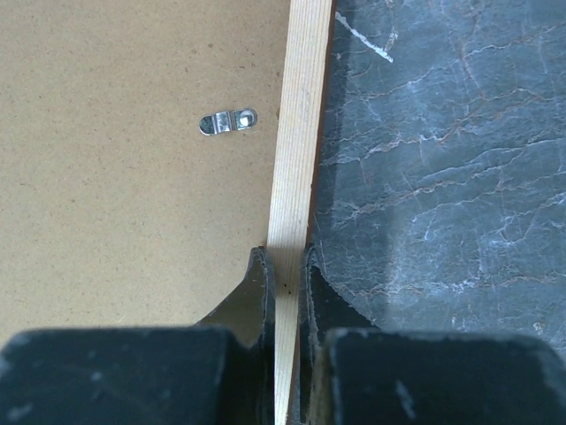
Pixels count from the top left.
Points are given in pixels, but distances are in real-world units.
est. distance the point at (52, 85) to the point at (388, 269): 6.3 in
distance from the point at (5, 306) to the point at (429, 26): 8.6 in
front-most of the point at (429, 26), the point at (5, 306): the point at (429, 26)
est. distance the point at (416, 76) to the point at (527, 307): 4.0 in
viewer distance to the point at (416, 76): 5.9 in
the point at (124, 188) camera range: 6.4 in
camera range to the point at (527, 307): 5.9 in
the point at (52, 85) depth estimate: 6.4 in
